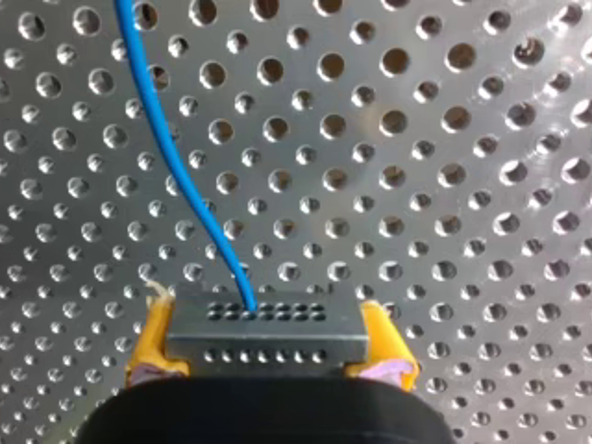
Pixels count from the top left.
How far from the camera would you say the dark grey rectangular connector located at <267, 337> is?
10.0 cm

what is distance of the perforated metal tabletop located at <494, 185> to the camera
20.0 cm

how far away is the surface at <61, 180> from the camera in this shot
21.3 cm

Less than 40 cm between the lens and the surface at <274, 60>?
Yes

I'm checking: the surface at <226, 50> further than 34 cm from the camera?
No

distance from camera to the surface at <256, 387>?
7.7 cm

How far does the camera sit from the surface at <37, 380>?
26.6 cm

